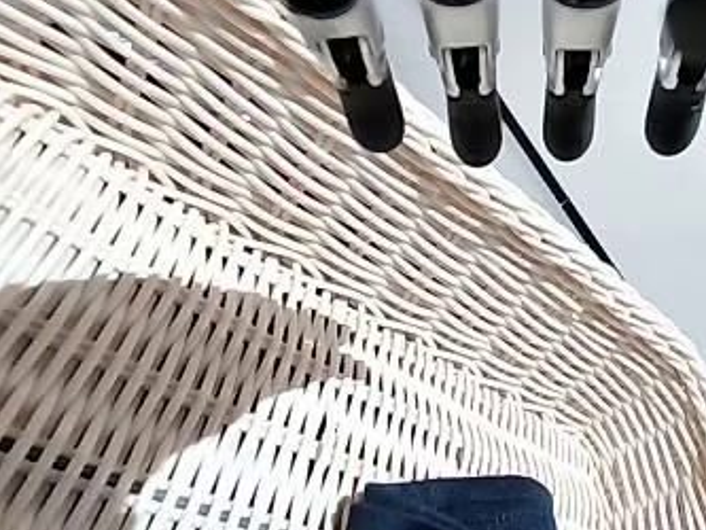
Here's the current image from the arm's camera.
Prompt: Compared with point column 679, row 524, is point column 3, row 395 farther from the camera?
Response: no

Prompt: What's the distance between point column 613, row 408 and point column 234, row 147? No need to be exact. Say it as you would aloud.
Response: two hundred fourteen millimetres

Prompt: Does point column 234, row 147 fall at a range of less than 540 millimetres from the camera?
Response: yes

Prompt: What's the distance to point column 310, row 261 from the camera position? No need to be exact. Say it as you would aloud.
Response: two hundred seventy-eight millimetres

